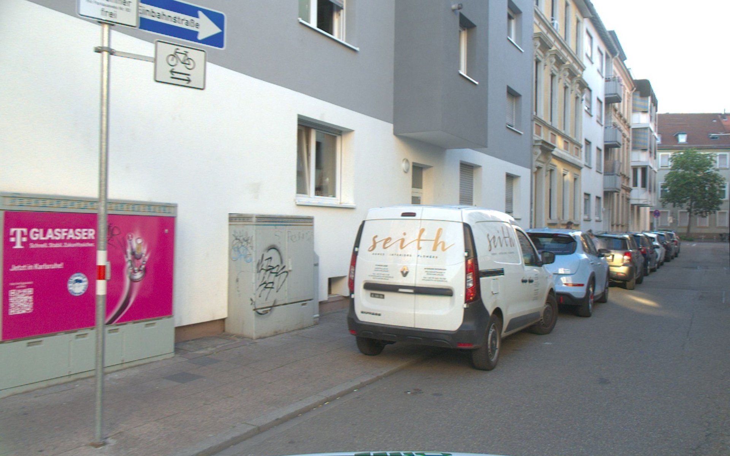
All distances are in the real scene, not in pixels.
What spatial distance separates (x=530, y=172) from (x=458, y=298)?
16.2 metres

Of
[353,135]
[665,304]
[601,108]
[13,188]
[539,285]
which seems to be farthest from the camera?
[601,108]

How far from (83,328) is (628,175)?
46.3m

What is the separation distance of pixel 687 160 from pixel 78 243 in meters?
84.9

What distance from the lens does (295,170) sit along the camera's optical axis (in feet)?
31.0

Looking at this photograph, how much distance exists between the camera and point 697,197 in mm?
75903

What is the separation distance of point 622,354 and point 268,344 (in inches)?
174

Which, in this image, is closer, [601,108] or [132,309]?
[132,309]

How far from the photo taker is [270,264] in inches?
325

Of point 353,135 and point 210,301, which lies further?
point 353,135

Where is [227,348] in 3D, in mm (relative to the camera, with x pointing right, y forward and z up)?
(-1726, 7409, -1432)

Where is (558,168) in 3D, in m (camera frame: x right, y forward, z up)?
(9.11, 29.76, 2.57)

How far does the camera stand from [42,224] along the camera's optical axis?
5424 millimetres

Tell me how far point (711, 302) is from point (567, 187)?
1511 cm

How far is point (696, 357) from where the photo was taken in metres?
7.49

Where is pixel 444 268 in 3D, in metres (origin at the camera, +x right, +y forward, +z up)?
(0.78, 6.57, -0.45)

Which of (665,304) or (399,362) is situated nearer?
(399,362)

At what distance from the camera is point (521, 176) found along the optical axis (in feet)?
68.7

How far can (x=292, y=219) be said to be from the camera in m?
8.70

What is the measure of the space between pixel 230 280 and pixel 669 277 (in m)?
17.3

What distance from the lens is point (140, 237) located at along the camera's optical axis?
21.0 feet

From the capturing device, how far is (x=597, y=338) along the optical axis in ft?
29.0

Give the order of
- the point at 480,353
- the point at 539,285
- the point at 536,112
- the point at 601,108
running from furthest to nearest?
the point at 601,108 > the point at 536,112 > the point at 539,285 > the point at 480,353
